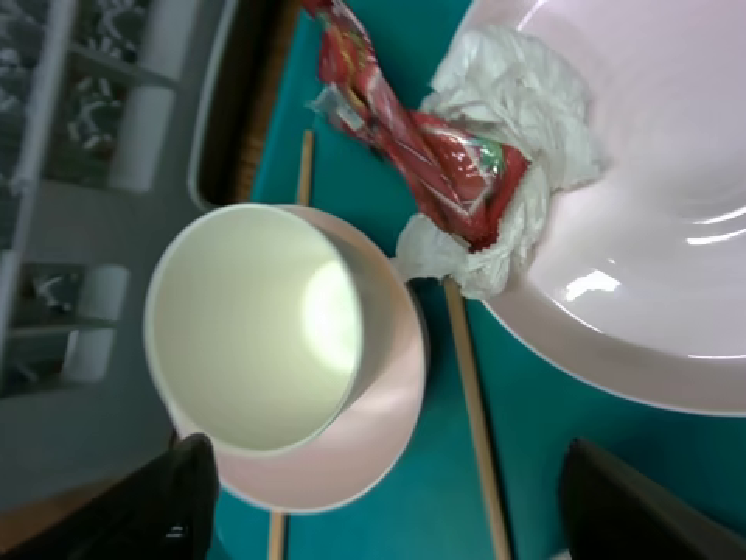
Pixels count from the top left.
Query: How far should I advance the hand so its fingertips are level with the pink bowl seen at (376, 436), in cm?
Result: approx. 8.9 centimeters
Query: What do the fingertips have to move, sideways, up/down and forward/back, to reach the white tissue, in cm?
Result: right by 4.7 centimeters / up by 5.7 centimeters / forward by 11.1 centimeters
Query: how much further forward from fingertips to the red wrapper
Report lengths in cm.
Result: approx. 10.6 centimeters
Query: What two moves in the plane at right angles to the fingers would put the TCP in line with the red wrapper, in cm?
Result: right by 0.9 centimeters / up by 4.4 centimeters
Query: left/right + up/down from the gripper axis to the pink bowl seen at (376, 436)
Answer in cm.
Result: left by 0.4 centimeters / down by 7.4 centimeters
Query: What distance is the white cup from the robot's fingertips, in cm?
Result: approx. 12.4 centimeters
